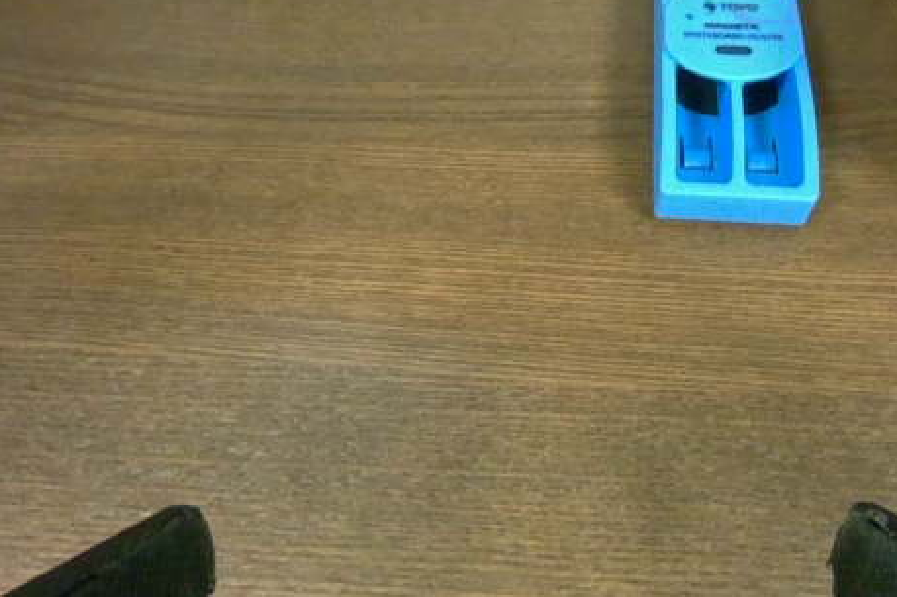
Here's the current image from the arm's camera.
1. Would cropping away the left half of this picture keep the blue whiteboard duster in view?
yes
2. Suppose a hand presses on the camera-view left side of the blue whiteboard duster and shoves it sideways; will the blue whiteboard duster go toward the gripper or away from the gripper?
away from the gripper
